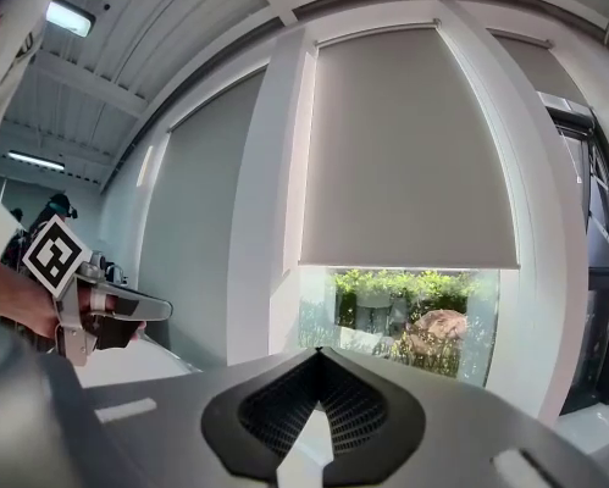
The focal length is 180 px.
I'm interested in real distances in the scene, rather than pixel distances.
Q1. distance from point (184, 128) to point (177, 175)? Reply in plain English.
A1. Estimated: 60.7 centimeters.

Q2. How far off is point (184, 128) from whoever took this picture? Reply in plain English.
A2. Roughly 150.5 centimeters.

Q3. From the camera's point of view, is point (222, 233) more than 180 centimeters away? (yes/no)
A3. no

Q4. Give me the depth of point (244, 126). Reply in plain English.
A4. Close to 101.9 centimeters.

